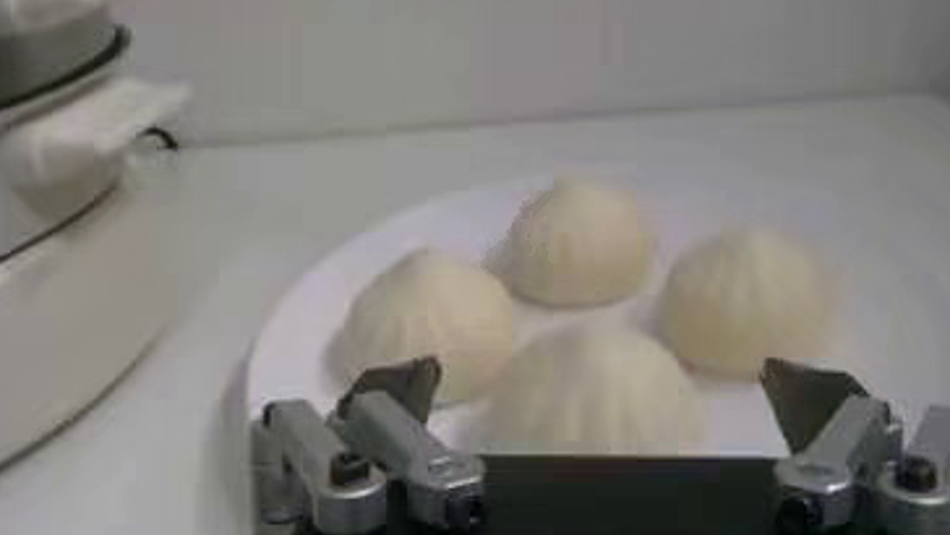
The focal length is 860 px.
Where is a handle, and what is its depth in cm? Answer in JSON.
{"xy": [69, 142], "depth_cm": 34.2}
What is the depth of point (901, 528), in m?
0.15
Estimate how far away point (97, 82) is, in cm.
37.9
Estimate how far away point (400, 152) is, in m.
0.66
